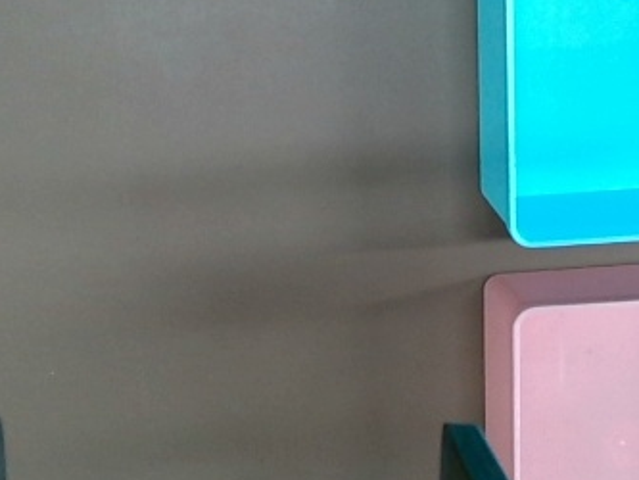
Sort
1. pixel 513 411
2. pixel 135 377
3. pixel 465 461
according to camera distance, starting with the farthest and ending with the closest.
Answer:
pixel 135 377 > pixel 513 411 > pixel 465 461

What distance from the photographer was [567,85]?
0.563m

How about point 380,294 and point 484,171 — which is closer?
point 484,171

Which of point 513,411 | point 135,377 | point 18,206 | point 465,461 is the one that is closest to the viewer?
point 465,461

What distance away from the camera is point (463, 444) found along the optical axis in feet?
0.462

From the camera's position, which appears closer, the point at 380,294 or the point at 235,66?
the point at 235,66

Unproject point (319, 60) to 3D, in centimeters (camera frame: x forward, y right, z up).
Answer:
(54.5, 0.0, 13.4)

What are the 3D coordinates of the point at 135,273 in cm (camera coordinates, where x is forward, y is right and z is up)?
(57.8, -14.4, -2.5)

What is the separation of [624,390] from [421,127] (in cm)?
27.7

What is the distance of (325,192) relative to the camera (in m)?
0.572

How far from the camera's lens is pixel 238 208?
22.45 inches

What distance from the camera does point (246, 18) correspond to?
533 millimetres

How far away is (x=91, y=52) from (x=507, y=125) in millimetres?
301

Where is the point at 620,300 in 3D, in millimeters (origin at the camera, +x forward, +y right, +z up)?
(509, 199, -39)

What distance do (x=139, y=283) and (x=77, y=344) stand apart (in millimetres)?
72

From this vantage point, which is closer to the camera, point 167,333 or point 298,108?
point 298,108

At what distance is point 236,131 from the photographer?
55.5 cm

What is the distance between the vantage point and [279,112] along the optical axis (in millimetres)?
553

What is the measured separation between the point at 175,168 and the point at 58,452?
0.256 m

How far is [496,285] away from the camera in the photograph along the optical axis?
578 millimetres

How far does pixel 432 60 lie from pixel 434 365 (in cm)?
24.3

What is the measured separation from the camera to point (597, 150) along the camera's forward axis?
57.8 centimetres

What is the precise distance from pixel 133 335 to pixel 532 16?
15.44 inches
